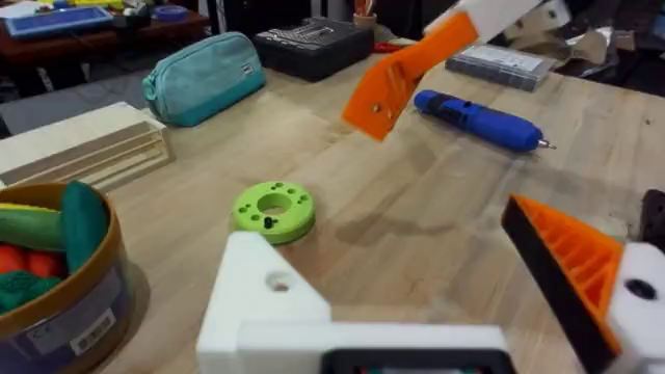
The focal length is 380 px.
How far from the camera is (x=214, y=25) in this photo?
260.4cm

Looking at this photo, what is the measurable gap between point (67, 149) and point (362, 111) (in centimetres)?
35.1

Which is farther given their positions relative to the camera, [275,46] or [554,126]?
[275,46]

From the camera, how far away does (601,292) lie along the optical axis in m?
0.112

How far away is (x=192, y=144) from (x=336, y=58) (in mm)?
358

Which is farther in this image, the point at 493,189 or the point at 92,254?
the point at 493,189

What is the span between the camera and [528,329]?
1.065 feet

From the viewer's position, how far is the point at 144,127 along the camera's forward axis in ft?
1.602

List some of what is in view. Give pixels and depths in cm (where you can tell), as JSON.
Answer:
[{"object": "green disc", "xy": [273, 211]}, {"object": "bucket", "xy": [62, 296], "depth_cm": 22.7}]

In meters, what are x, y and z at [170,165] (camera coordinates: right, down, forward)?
(-0.210, -0.033, 0.502)

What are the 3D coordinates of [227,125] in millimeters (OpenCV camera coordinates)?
(-160, -103, 592)

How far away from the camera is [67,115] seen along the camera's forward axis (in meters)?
1.206

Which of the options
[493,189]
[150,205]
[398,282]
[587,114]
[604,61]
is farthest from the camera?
[604,61]

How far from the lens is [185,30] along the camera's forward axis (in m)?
1.413

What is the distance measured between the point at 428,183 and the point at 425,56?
24.2 cm

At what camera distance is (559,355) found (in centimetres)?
30.7

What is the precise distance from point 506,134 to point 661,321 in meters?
0.485

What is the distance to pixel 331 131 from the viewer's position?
0.587 m
